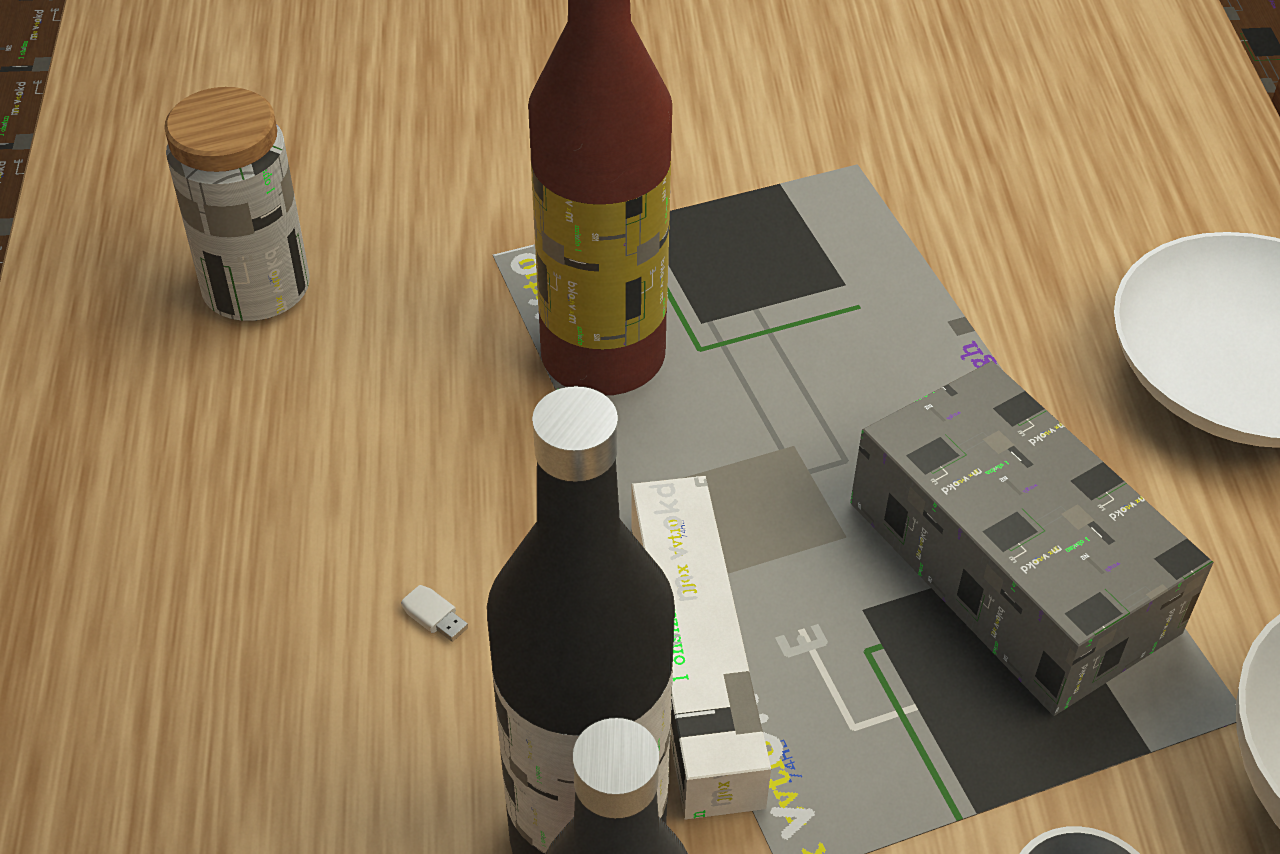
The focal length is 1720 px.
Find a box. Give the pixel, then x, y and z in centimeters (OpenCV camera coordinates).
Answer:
(704, 654), at (3.2, 11.3, 85.0)

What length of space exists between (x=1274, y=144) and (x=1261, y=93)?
5.6 cm

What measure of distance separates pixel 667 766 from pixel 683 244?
1.411 feet

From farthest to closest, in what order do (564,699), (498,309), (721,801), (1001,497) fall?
(498,309)
(1001,497)
(721,801)
(564,699)

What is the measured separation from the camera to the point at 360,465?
982mm

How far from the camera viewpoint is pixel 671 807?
2.756ft

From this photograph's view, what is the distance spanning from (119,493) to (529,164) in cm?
36.1

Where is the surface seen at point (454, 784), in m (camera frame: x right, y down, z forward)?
(-0.092, 0.177, 0.847)

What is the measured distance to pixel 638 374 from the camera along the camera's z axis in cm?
101.3

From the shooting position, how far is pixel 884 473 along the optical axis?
3.006ft

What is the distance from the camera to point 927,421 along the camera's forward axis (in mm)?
920

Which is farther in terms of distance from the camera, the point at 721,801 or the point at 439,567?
the point at 439,567

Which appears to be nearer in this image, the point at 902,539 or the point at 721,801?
the point at 721,801

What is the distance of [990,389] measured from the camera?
3.070 ft

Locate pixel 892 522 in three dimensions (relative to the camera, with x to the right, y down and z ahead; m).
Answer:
(0.137, 0.052, 0.932)

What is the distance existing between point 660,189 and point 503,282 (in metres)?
0.192

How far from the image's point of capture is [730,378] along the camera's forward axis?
3.371 feet

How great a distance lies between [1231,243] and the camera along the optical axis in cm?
105.6

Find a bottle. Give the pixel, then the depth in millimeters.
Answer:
[575,622], 654 millimeters
